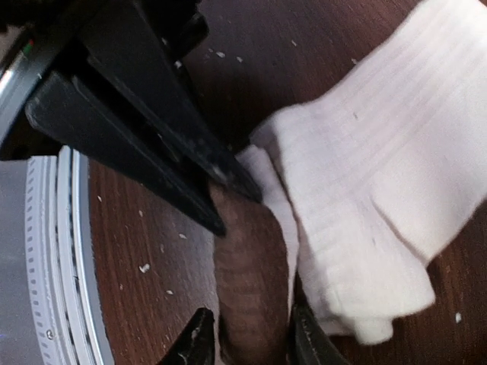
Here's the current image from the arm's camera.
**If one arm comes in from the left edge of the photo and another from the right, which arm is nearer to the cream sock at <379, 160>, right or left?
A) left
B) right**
B

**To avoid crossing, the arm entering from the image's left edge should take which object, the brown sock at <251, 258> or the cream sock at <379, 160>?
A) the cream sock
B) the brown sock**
B

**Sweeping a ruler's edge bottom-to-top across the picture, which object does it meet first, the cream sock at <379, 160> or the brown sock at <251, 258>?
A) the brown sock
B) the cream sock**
A

